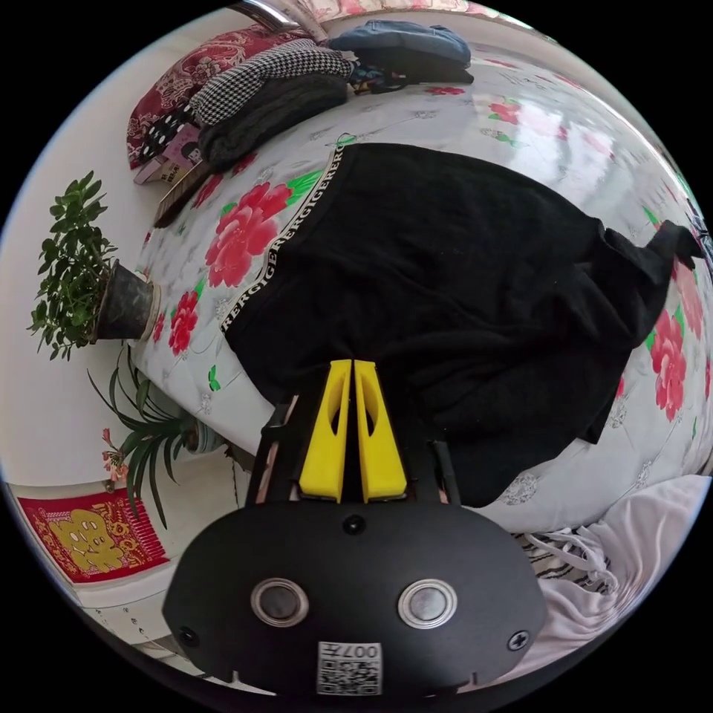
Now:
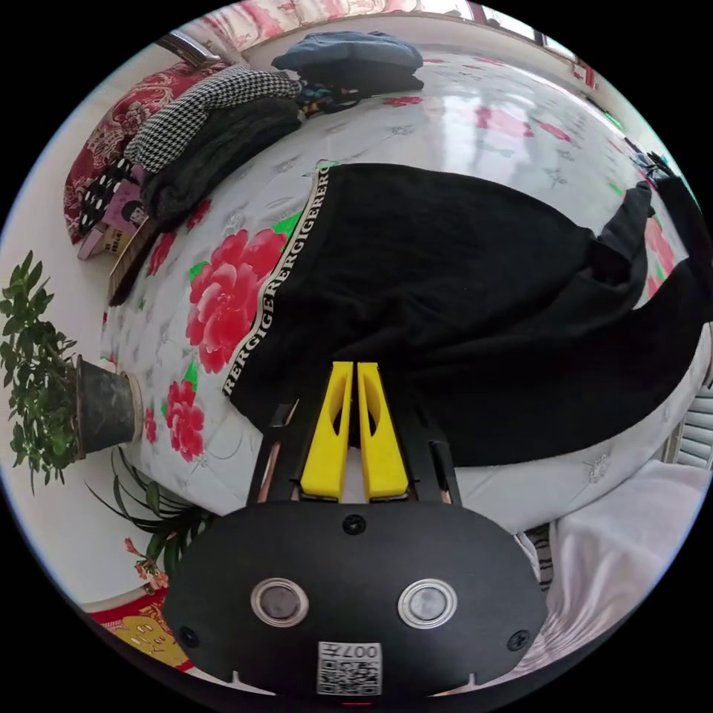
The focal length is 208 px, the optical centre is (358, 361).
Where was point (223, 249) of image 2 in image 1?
[250, 195]
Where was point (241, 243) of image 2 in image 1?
[262, 192]
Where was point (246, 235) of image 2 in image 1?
[268, 186]
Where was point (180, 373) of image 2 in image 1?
[192, 286]
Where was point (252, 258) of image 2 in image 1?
[265, 204]
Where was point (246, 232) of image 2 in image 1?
[269, 184]
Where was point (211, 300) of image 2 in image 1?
[229, 232]
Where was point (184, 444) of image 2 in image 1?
[177, 341]
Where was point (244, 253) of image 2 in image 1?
[262, 200]
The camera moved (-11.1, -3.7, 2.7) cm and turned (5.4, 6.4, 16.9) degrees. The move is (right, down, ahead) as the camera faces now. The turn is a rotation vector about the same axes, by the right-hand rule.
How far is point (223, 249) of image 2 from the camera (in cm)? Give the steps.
Same point in image 1: (250, 195)
Lens distortion: too large to triangulate
Estimated depth ≈ 27.4 cm
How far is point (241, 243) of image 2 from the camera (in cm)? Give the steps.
Same point in image 1: (262, 192)
Lens distortion: too large to triangulate
Estimated depth ≈ 26.4 cm
